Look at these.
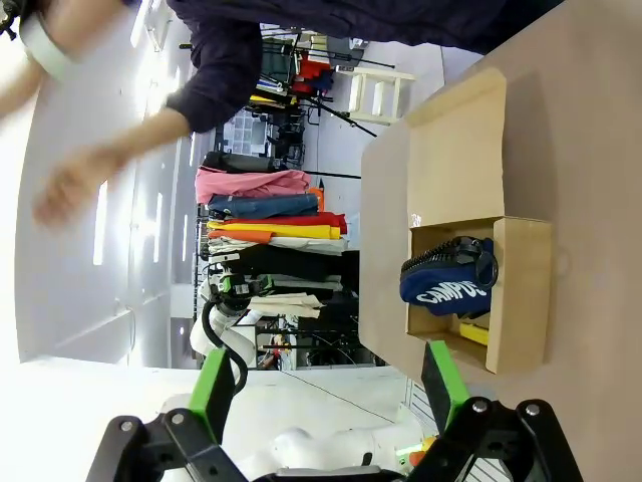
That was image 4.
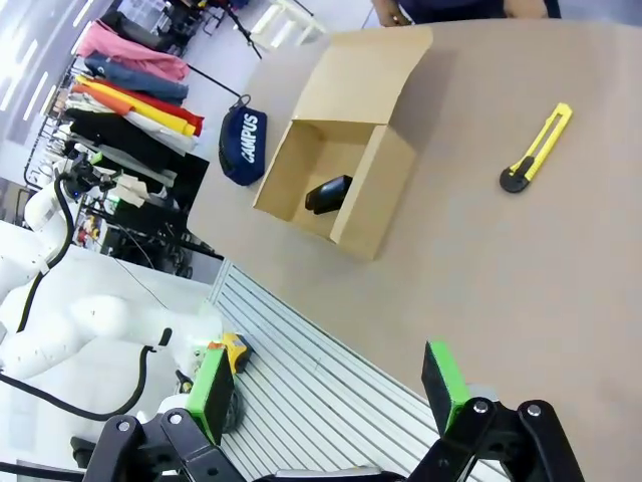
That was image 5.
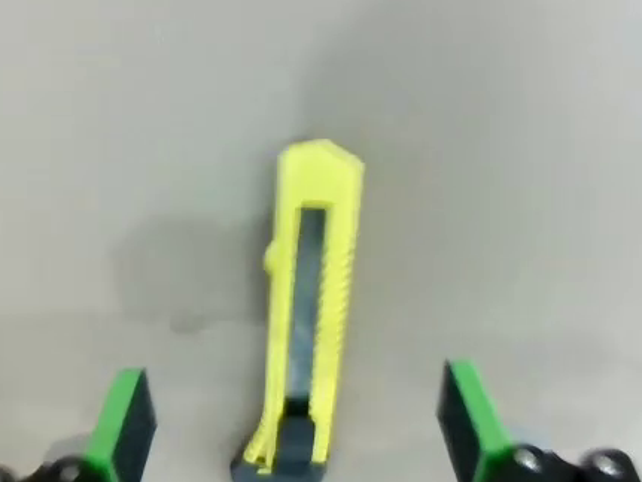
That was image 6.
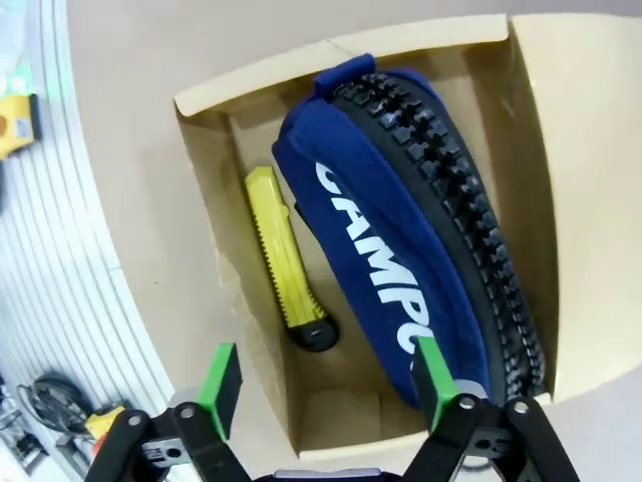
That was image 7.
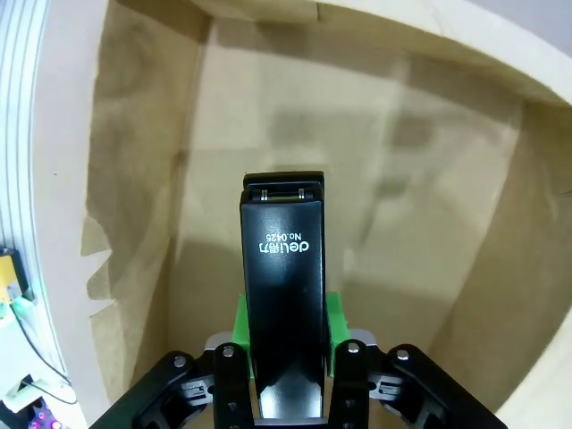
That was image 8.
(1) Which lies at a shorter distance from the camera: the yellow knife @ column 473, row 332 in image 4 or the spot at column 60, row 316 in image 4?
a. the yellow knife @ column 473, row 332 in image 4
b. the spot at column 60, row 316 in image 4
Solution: a
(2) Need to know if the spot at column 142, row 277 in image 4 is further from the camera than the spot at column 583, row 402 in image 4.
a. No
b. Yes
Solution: b
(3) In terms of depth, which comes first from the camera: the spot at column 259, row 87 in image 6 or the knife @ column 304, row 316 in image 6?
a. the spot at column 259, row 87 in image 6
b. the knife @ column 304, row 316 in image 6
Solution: a
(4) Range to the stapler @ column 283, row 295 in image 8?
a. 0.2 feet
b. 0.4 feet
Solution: b
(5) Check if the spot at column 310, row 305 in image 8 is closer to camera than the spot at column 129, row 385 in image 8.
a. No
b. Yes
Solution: b
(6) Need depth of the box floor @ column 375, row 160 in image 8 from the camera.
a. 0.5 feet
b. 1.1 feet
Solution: a
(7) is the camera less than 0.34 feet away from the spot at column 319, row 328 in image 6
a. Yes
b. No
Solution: b
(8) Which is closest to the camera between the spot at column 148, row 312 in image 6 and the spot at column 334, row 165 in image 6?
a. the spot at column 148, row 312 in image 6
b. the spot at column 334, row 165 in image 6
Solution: b
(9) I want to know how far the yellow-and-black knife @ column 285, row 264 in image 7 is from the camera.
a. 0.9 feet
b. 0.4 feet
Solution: a
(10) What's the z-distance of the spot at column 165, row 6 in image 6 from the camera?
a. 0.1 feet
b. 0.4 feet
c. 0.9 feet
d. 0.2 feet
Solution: b
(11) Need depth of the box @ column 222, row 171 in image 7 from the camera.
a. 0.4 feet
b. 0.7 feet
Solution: b
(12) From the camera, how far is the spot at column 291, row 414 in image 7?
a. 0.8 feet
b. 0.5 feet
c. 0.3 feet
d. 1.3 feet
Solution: a
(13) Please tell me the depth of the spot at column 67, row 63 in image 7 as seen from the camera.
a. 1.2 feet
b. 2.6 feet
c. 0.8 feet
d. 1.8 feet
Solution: a
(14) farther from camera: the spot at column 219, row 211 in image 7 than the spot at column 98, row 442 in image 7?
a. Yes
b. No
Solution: b
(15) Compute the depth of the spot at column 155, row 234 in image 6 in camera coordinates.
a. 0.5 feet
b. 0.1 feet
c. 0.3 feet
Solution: a
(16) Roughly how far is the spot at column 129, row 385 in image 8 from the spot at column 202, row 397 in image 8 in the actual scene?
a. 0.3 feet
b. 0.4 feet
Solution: a
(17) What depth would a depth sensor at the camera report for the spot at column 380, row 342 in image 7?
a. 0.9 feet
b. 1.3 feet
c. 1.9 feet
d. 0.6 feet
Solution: d
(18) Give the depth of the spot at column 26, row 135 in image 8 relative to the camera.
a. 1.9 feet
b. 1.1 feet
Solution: b
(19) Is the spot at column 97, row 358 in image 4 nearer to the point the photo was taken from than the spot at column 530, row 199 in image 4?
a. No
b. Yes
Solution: a
